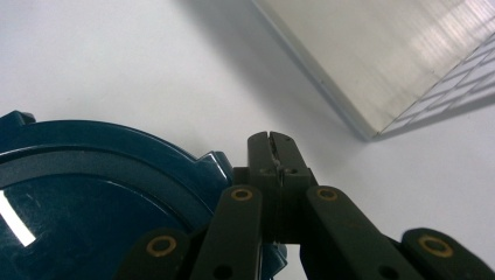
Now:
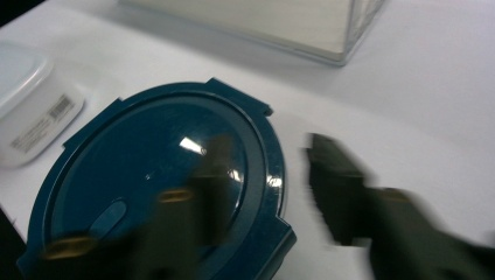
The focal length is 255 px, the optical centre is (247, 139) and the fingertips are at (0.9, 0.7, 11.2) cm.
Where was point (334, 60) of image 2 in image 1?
[367, 134]
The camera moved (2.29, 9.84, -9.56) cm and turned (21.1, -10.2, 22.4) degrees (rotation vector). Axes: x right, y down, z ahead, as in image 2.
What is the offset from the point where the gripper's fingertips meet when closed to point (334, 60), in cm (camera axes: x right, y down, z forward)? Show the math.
In image 1: (367, 134)
Lens distortion: small
Without the rotation = (367, 134) rotated by (-21.1, 10.2, -22.4) degrees = (438, 171)
Disparity in y = 171 - 60 = 111 px
Pixels from centre = 171 - 139 = 32 px
Depth = (focal length · move down - pixels from centre · move ahead) / disparity = (255 · 9.84 - 32 · (-9.56)) / 111 = (2509.2 - (-305.92)) / 111 = 2815.12 / 111 = 25.4 cm
Right of the camera ≈ 8.8 cm
Down from the camera ≈ -8.0 cm
From the fingertips = (right, down, depth) - fingertips = (8.8, -8.0, 25.4) - (0.9, 0.7, 11.2) = (7.9, -8.7, 14.2) cm
If I closed now, would that point be between the fingertips? no
